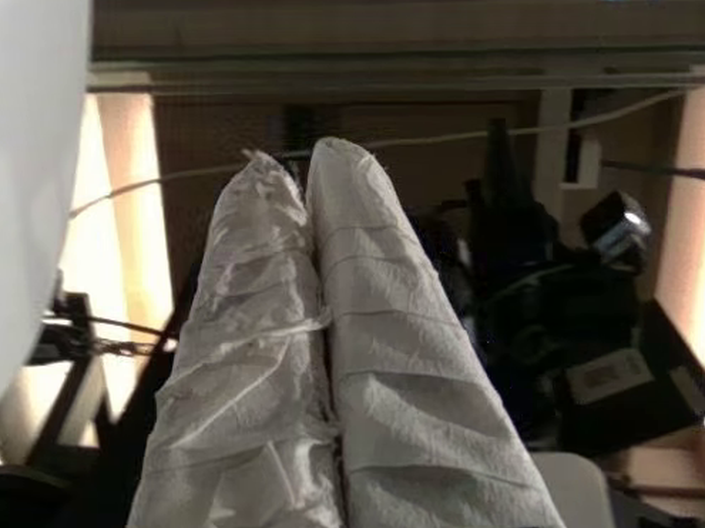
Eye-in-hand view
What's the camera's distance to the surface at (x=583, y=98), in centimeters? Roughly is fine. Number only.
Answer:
131
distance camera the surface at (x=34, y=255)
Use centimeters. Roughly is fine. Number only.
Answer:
41
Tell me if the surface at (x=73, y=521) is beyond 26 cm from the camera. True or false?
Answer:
True
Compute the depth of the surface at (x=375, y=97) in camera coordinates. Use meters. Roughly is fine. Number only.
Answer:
1.28
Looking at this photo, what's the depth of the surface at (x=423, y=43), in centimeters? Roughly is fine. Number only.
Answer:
121
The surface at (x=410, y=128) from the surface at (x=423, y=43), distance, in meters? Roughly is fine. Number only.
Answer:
0.14
